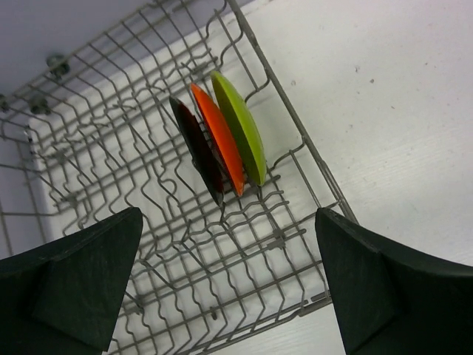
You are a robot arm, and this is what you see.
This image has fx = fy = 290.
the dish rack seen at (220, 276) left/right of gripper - left
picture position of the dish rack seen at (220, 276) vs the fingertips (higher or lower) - lower
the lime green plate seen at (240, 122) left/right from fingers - right: 0.3 inches
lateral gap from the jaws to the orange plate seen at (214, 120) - left: 0.7 inches
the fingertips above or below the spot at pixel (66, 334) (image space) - above
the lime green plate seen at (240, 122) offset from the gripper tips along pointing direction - 5.7 inches
